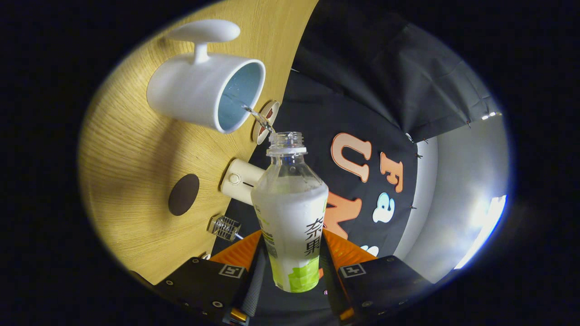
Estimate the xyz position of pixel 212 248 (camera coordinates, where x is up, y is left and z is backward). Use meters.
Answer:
(-0.441, 0.390, -0.532)

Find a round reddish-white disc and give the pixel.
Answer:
[273, 111]

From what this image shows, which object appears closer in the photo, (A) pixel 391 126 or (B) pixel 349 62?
(B) pixel 349 62

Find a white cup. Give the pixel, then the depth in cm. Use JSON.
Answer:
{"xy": [204, 90], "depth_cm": 6.1}

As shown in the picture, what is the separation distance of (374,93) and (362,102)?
13.7 centimetres

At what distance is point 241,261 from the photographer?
0.264 ft

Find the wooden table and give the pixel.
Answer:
[131, 149]

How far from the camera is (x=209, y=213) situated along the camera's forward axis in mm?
382

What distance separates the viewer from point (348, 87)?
807 mm

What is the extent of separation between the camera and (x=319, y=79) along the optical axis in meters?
0.815

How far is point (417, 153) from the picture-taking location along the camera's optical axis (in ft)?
3.521

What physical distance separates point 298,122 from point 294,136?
0.720m

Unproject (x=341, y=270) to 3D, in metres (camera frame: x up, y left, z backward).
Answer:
(-0.069, -0.028, -0.063)

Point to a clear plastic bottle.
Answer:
(290, 213)

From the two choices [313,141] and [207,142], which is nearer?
[207,142]

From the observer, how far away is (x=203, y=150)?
0.225 m

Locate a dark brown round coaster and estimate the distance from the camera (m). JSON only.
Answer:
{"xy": [183, 194], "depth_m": 0.202}

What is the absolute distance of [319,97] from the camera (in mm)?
843

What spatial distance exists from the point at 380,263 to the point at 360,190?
30.65 inches

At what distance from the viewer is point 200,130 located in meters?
0.188

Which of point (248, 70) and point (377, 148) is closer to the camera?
point (248, 70)

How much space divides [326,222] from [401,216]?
69.1cm
